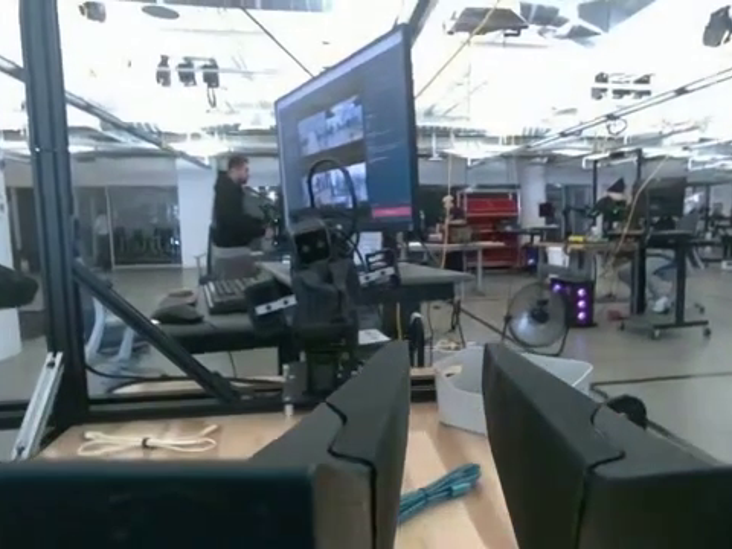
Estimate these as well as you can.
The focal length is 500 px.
The point at (577, 46) and the point at (583, 308): distance? Answer in m.

approximately 2.72 m

Checking: how far is the point at (561, 310) from my camera right now? Answer in m.

approximately 4.34 m

Checking: how far is the point at (630, 311) from the point at (104, 186)? Answer in m.

approximately 5.40 m

The point at (677, 157) — depth? Answer in m.

approximately 5.24 m

Is the point at (290, 34) nearer than 2 m to the camera or not? Write 1 for yes and 0 for no.

0

